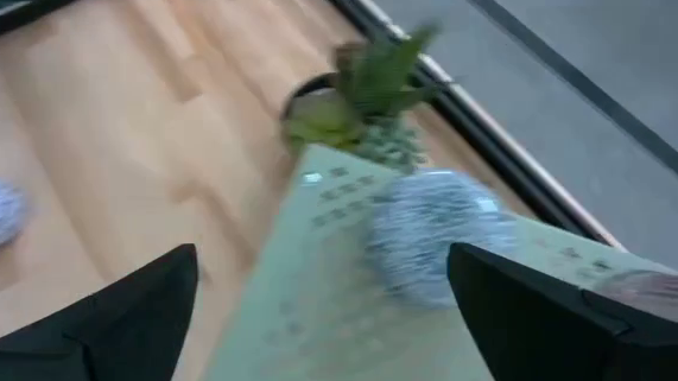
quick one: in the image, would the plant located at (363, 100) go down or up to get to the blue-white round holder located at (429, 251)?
Down.
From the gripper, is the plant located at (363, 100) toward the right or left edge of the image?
Right.
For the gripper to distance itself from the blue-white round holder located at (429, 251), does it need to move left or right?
Left.
